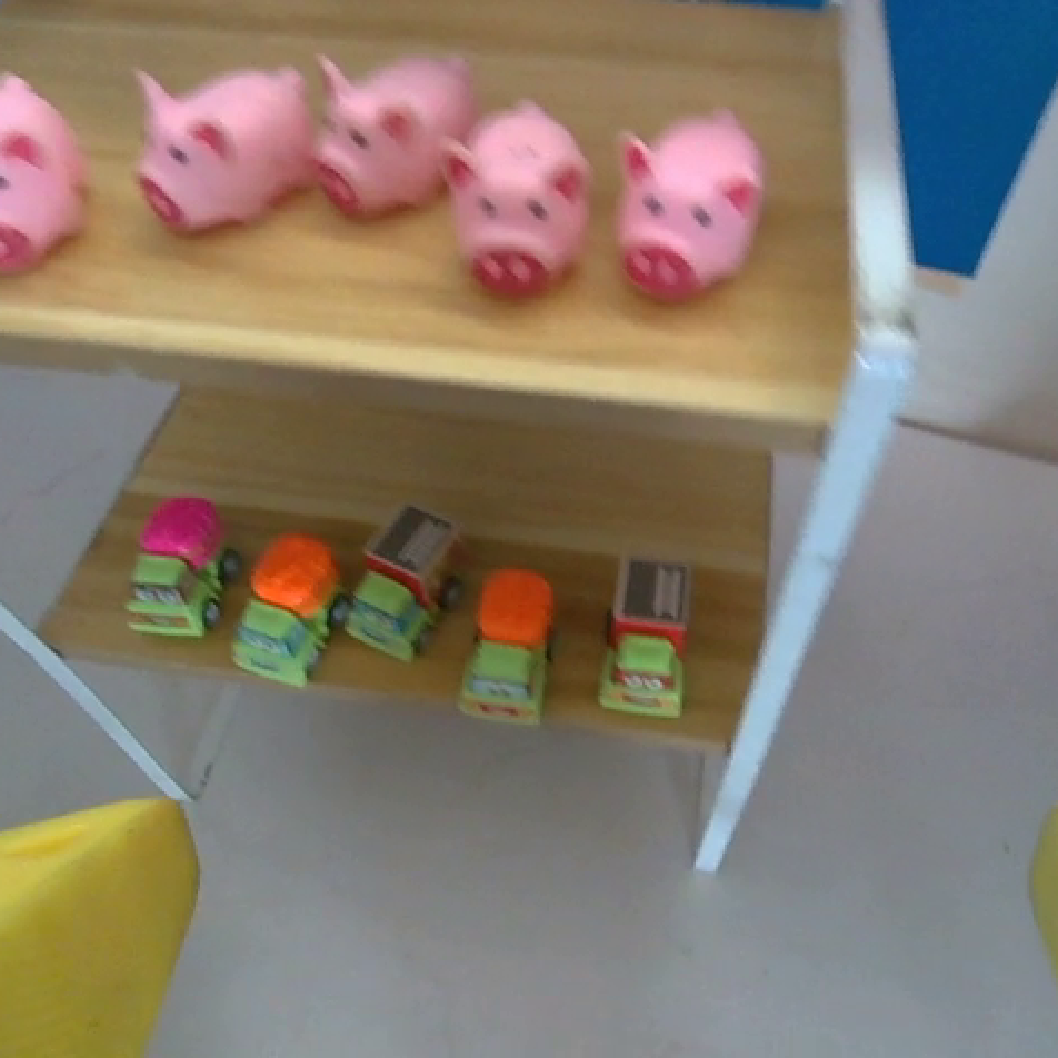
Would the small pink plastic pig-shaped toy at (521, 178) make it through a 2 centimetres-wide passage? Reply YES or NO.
NO
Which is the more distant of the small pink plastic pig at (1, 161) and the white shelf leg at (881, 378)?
the small pink plastic pig
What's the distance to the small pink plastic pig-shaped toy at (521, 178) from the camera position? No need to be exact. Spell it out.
nineteen centimetres
